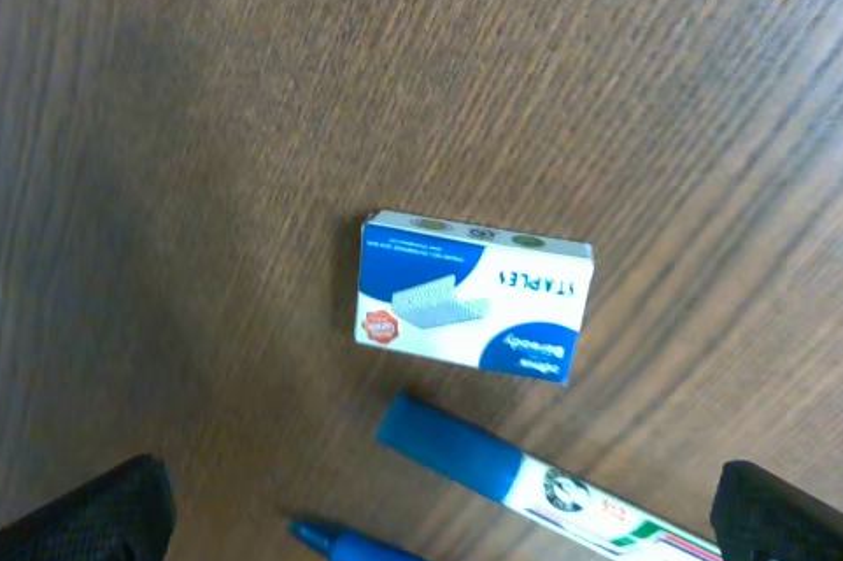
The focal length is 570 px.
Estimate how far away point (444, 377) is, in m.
0.16
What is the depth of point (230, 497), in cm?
19.0
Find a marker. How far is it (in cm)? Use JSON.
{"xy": [425, 433], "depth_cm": 14.9}
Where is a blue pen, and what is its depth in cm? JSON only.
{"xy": [363, 556], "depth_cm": 17.5}
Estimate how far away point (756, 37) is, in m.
0.11
